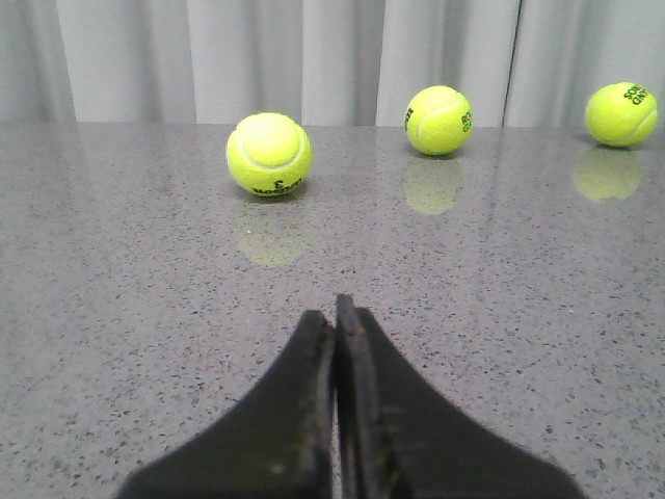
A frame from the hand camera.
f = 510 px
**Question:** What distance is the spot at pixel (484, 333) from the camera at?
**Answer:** I'd say 259 mm.

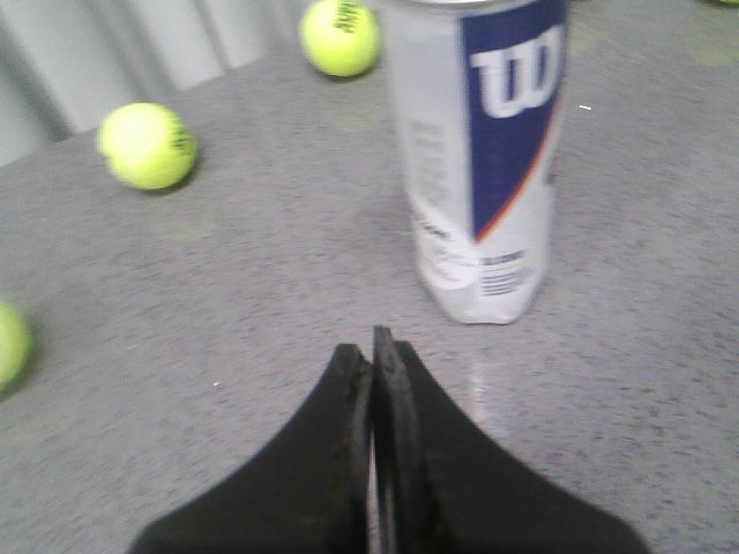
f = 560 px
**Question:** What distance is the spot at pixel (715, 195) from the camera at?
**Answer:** I'd say 377 mm.

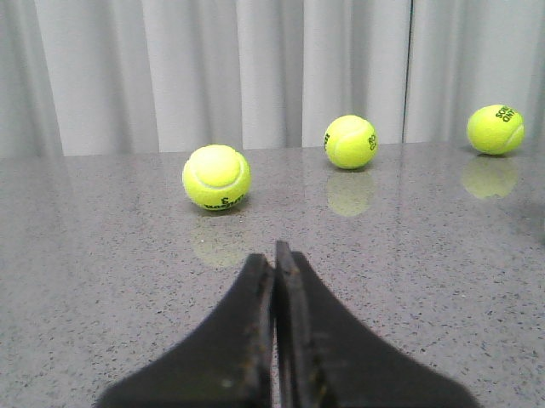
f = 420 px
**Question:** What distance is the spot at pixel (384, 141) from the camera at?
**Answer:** I'd say 668 mm.

